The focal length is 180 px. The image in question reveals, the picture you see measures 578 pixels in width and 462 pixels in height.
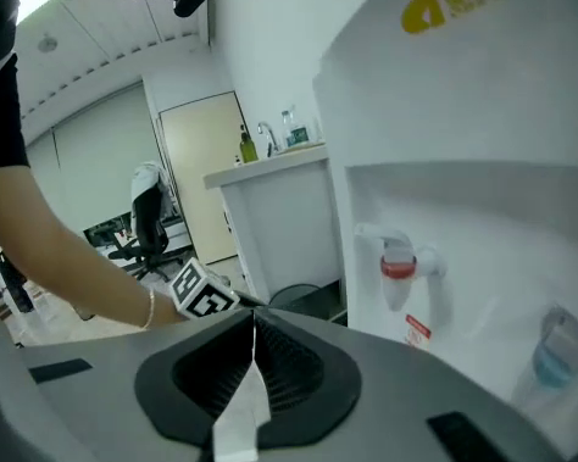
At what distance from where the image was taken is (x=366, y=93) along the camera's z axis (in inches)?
4.32

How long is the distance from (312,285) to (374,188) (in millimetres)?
723

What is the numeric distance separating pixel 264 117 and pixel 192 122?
3.041ft

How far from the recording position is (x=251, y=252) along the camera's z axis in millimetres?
667

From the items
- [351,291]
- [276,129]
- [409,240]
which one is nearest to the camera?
[409,240]

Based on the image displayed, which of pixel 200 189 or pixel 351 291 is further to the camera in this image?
pixel 200 189

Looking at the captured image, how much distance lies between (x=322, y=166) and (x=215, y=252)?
144.8 centimetres

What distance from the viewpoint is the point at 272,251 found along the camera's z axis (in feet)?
2.31

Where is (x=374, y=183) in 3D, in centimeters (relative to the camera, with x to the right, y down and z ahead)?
(7.9, -4.1, 16.1)

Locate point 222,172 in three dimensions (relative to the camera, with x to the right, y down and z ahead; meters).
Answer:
(-0.204, -0.183, 0.529)

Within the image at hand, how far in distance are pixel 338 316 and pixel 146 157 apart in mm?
2488

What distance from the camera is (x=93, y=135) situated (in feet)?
4.57

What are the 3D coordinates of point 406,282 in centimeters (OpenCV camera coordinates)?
(8.4, 3.7, 12.3)

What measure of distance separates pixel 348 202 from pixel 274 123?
3.760ft

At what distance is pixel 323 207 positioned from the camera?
0.75m

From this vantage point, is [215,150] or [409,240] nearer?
[409,240]

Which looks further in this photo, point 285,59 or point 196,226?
point 196,226

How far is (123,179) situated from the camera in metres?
1.68

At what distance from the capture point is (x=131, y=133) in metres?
1.59

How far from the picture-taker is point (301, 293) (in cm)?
81.6

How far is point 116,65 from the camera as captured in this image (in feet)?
3.80

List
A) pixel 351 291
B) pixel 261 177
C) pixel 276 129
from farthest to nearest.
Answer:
1. pixel 276 129
2. pixel 261 177
3. pixel 351 291

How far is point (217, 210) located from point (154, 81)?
1856 mm
